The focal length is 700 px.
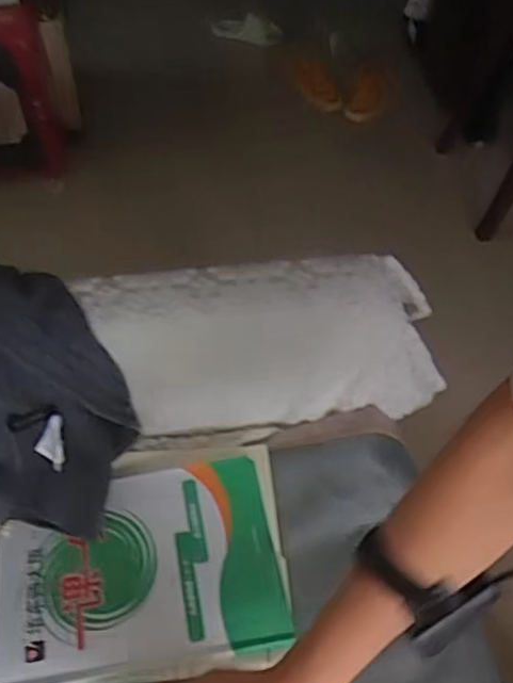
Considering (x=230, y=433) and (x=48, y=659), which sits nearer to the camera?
(x=48, y=659)

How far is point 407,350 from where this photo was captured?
2.574 ft

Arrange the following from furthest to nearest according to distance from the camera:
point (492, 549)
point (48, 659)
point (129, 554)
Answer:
point (129, 554), point (48, 659), point (492, 549)

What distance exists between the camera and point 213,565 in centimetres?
72.4

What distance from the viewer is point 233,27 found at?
2446 mm

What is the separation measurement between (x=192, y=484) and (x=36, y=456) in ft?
0.567

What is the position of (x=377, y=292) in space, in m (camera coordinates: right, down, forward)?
(0.132, -0.053, 0.780)

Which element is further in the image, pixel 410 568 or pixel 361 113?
pixel 361 113

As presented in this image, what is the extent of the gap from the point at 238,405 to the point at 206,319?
128 millimetres

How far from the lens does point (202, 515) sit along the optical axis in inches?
29.89

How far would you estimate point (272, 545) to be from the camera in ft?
2.449

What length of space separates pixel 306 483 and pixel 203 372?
0.172 m

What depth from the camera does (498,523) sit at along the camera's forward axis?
0.429 meters

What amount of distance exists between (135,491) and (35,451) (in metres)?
0.118

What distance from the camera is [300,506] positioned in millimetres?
776

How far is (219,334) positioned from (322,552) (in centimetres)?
26.0

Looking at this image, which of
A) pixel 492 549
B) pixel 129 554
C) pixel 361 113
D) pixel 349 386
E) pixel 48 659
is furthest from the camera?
pixel 361 113

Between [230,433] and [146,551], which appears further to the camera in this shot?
[230,433]

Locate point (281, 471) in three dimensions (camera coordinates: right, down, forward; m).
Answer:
(0.028, 0.149, 0.800)

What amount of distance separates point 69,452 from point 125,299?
174mm

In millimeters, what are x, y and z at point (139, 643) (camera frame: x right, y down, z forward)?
(-113, 291, 660)

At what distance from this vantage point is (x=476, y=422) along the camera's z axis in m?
0.426

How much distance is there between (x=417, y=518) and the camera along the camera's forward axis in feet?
1.432
